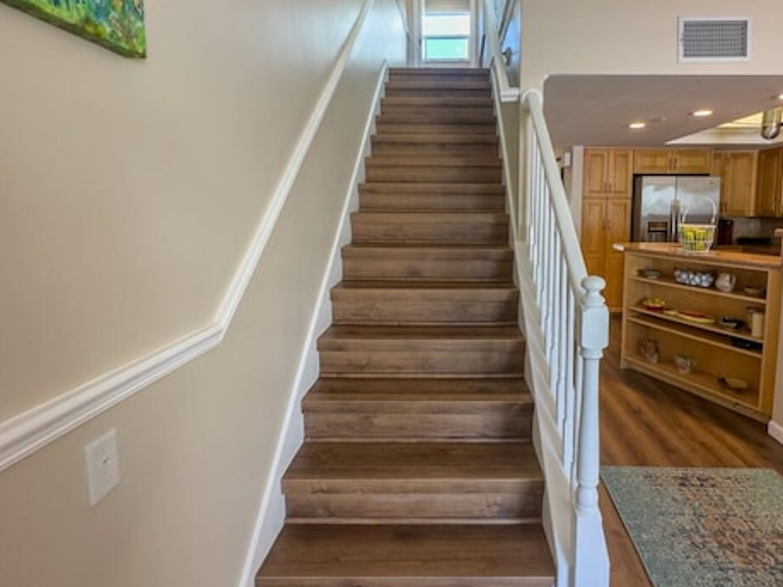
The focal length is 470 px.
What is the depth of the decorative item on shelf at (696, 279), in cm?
349.5
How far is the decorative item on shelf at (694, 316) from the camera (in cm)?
355.1
